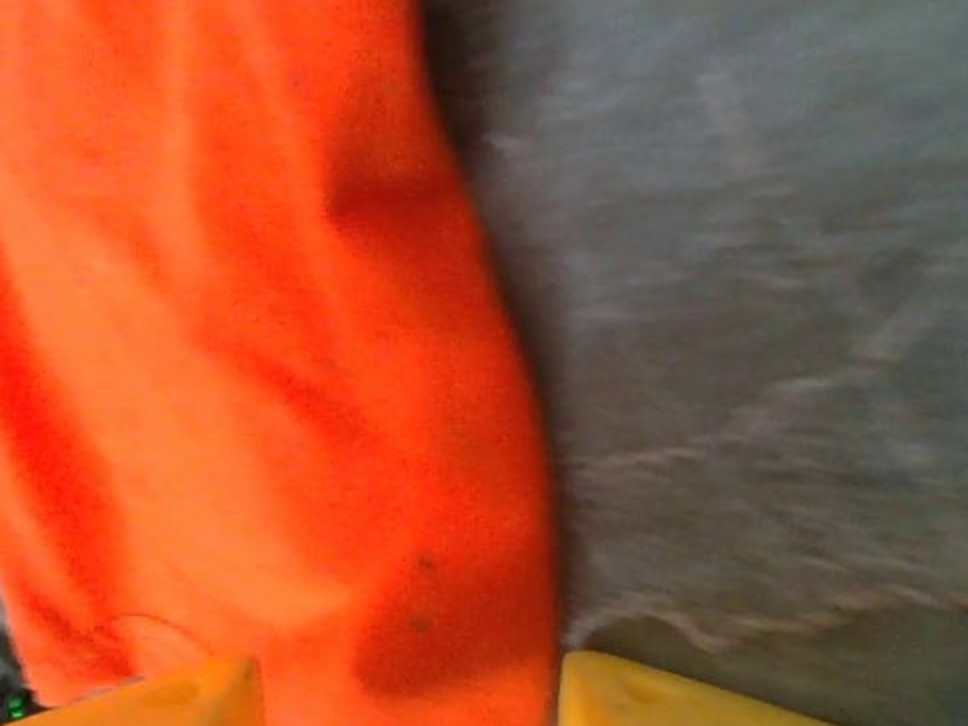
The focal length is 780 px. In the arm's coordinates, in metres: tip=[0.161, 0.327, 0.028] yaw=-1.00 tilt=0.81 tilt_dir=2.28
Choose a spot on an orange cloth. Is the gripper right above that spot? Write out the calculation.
Orange cloth: at (197, 247)
Spot straight below the gripper: (432, 672)
Gap right in the image ≈ -0.037 m
Gap up in the image ≈ 0.045 m
Image right, in the arm's axes = (cos(yaw), sin(yaw)) = (cos(-1.00), sin(-1.00)) = (0.540, -0.841)
Image up, in the arm's axes = (-sin(yaw), cos(yaw)) = (0.841, 0.540)
Move = gap right × image right + gap up × image up = -0.037 × (0.540, -0.841) + 0.045 × (0.841, 0.540) = (0.018, 0.055) m
Target = tip + move = (0.161, 0.327) + (0.018, 0.055) = (0.179, 0.382) m
Distance to move = √(0.018² + 0.055²) = 0.058 m
Lined up (within 0.02 m)? 0.058 ≥ 0.02, so no
